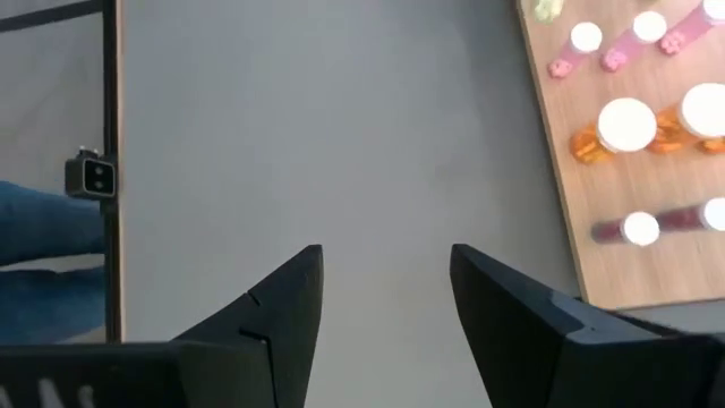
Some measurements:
the bottle seen at (623, 132) target offset from the fingertips	right by 210 millimetres, up by 6 millimetres, forward by 209 millimetres
